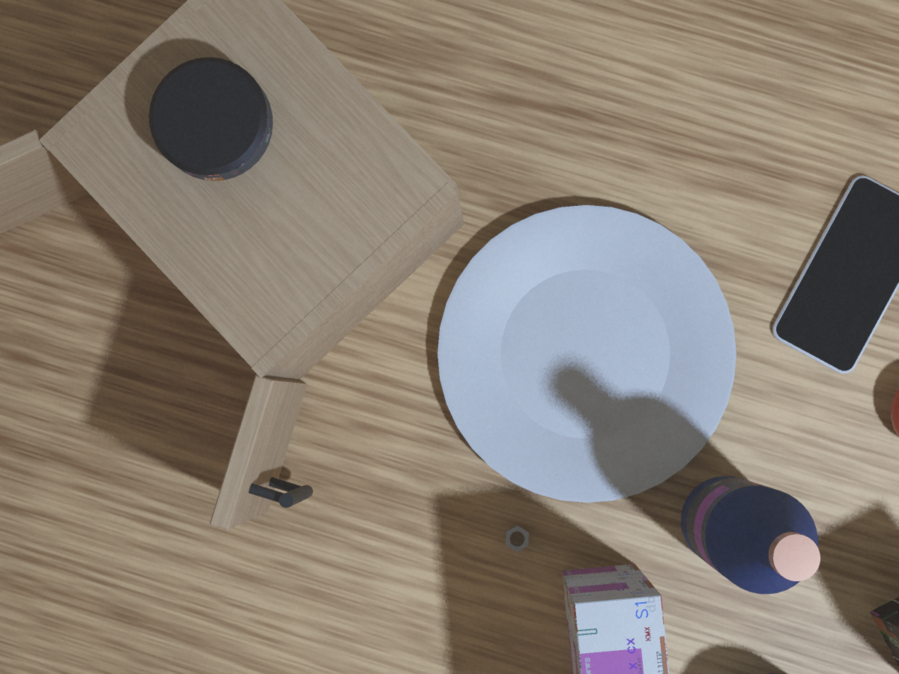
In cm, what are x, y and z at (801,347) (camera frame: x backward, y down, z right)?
(-125.1, 0.9, 29.7)

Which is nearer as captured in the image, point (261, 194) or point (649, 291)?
point (261, 194)

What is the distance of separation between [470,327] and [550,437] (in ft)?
0.378

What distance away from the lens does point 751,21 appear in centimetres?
127.3

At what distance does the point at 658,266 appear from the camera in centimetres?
125.4

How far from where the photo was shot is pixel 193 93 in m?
1.056

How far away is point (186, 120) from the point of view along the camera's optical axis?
3.461 ft

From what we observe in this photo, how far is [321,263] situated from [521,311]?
24.1 centimetres

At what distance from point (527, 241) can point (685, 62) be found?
0.679 feet

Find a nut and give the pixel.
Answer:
[520,546]

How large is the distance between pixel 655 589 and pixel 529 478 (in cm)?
19.3

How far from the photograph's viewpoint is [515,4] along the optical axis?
1.280 m

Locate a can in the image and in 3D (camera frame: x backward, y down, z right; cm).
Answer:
(210, 119), at (-105.4, -15.5, -16.9)

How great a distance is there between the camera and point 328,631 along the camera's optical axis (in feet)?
4.140

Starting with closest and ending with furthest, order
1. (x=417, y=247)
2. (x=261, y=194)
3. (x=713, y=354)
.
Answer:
(x=261, y=194) < (x=417, y=247) < (x=713, y=354)

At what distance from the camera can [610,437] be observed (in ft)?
4.121

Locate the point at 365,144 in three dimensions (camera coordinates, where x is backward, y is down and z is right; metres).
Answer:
(-1.085, -0.140, -0.061)

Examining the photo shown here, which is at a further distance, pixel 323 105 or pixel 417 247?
pixel 417 247

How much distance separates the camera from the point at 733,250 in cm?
126.4
